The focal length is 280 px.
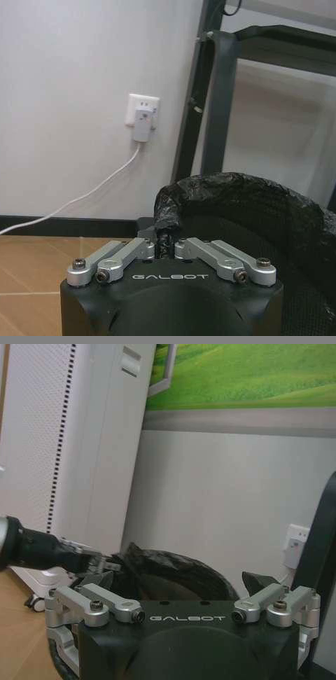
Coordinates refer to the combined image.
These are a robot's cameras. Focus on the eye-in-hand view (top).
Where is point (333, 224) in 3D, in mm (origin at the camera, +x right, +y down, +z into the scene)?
(155, 53, 270)

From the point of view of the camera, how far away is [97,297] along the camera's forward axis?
12.4 centimetres

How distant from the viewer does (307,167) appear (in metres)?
0.967

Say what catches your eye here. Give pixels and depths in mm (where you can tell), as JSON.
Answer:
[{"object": "white wall socket", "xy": [132, 111], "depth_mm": 739}, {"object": "white cable", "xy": [27, 223]}]

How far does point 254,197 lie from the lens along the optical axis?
28.1cm

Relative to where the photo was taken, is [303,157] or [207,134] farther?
[303,157]

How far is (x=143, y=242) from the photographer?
0.179 metres

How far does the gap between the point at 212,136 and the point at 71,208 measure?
0.482 metres

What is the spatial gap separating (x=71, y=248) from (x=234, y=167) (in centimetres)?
54.9

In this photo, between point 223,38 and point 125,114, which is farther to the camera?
point 125,114

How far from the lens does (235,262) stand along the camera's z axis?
0.487 ft

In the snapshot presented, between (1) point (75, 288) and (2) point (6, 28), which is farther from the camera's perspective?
(2) point (6, 28)

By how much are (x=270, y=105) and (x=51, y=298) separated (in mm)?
782

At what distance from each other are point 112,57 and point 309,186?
779 mm

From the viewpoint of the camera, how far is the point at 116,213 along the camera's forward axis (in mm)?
833

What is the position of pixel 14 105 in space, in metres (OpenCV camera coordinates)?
(-0.384, -0.157, 0.662)

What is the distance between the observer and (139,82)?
72.9cm

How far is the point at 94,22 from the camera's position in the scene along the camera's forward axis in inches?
25.84
